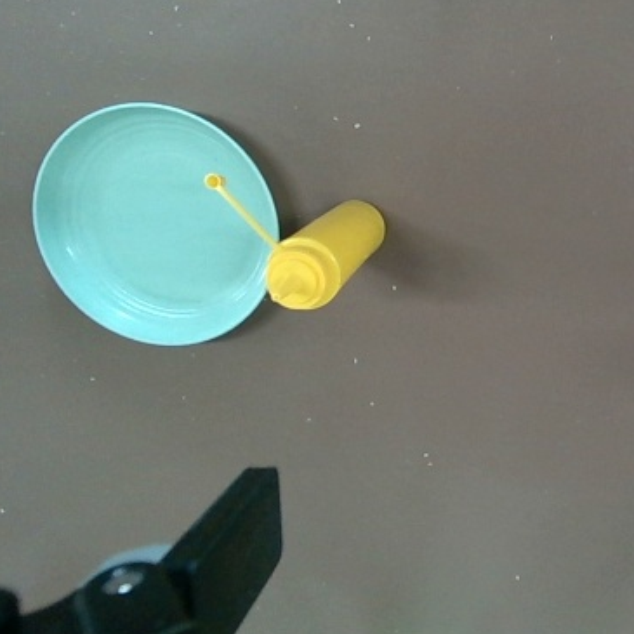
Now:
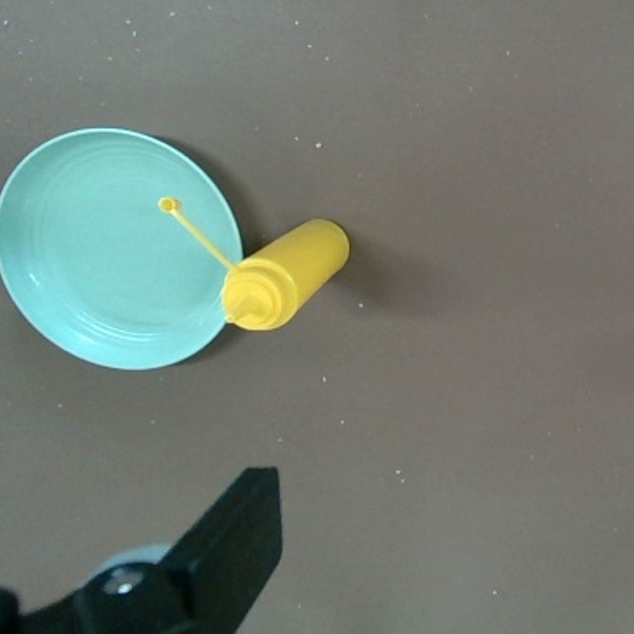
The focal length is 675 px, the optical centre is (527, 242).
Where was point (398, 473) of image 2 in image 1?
[426, 456]
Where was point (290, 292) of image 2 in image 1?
[334, 272]
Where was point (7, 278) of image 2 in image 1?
[45, 251]
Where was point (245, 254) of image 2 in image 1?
[284, 233]
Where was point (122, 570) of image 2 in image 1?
on the gripper
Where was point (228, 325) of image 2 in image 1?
[266, 304]
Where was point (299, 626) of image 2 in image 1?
[322, 604]
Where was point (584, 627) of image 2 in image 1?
[605, 615]
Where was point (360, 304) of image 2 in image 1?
[393, 286]
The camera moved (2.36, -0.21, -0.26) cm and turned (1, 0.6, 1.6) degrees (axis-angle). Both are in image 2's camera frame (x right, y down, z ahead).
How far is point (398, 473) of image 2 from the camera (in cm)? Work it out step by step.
Same point in image 1: (426, 456)
Lens distortion: small
Without the rotation = (426, 456) rotated by (-1, -0.6, -1.6) degrees = (424, 472)
Disparity in x = 424 − 398 = 26 px
Pixels from centre = 424 − 527 = -103 px
Depth = (focal length × move right − pixels from centre × move ahead) / disparity = (675 × 2.36 − (-103) × (-0.26)) / 26 = (1593 − 26.78) / 26 = 1566.22 / 26 = 60.2 cm
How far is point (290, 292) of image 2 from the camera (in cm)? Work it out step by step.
Same point in image 1: (334, 272)
Lens distortion: small
Without the rotation = (334, 272) rotated by (-1, -0.6, -1.6) degrees = (327, 289)
Disparity in x = 327 − 290 = 37 px
Pixels from centre = 327 − 527 = -200 px
Depth = (focal length × move right − pixels from centre × move ahead) / disparity = (675 × 2.36 − (-200) × (-0.26)) / 37 = (1593 − 52) / 37 = 1541 / 37 = 41.6 cm
